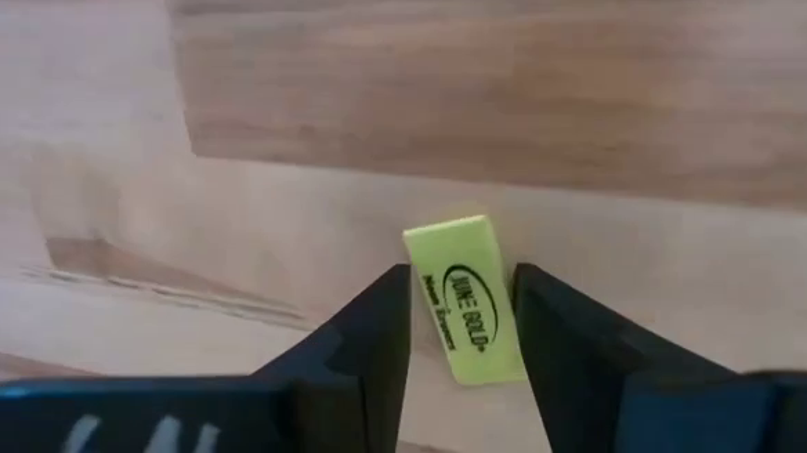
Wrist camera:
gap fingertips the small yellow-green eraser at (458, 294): 0.2in
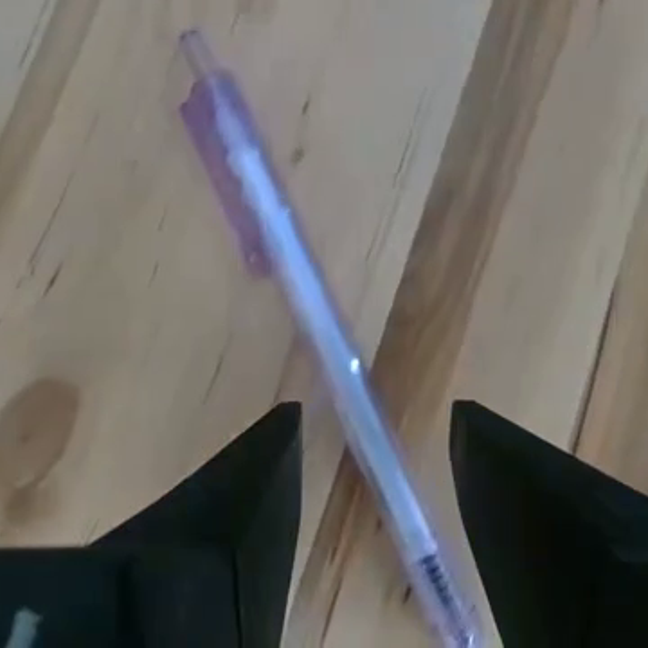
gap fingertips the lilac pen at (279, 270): 1.6in
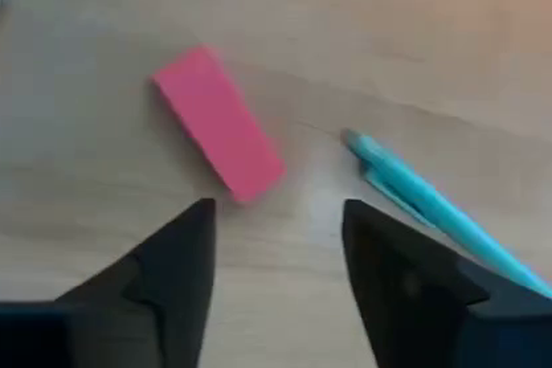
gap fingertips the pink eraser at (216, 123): 1.6in
